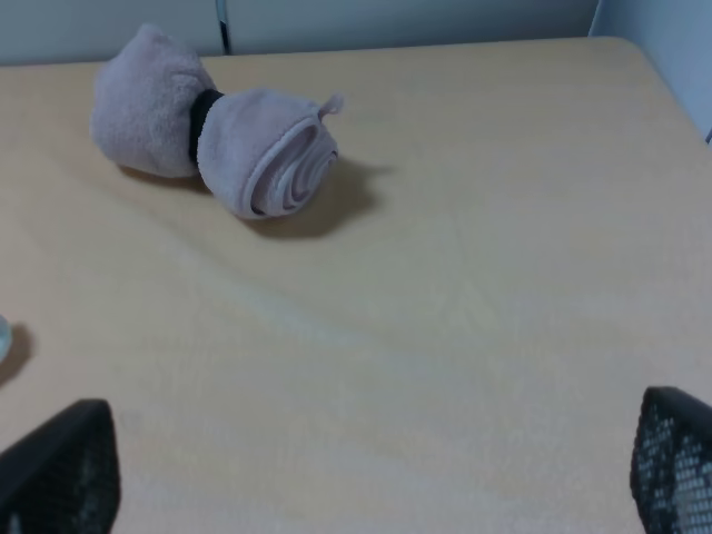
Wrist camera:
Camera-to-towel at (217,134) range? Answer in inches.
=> ~18.5 inches
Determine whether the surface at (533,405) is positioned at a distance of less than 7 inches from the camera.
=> no
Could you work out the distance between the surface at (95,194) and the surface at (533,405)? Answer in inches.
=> ~13.9 inches
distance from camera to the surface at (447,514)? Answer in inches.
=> ~14.7 inches
